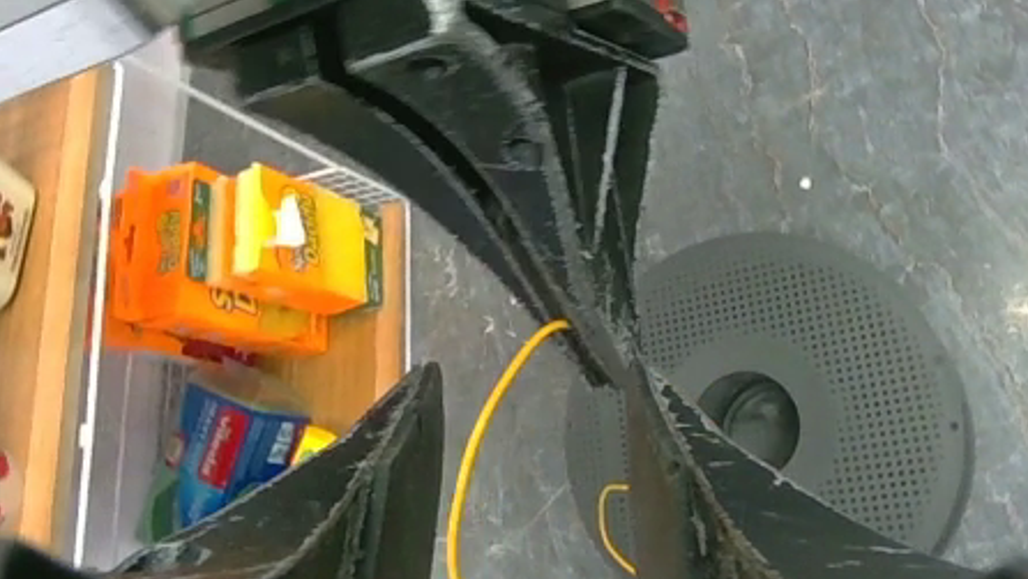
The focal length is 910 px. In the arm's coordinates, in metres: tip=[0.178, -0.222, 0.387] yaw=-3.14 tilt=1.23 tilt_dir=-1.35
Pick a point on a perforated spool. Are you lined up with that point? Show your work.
Perforated spool: at (784, 307)
Spot straight below the gripper: (896, 495)
Gap right in the picture ≈ -0.043 m
Gap up in the picture ≈ 0.092 m
Picture right, in the arm's axes = (cos(yaw), sin(yaw)) = (cos(-3.14), sin(-3.14)) = (-1.000, -0.002)
Picture up, in the arm's axes = (-sin(yaw), cos(yaw)) = (0.002, -1.000)
Move = gap right × picture right + gap up × picture up = -0.043 × (-1.000, -0.002) + 0.092 × (0.002, -1.000) = (0.043, -0.092) m
Target = tip + move = (0.178, -0.222) + (0.043, -0.092) = (0.221, -0.314) m
Length of the move = √(0.043² + (-0.092)²) = 0.102 m
Lined up (within 0.02 m)? 0.102 ≥ 0.02, so no
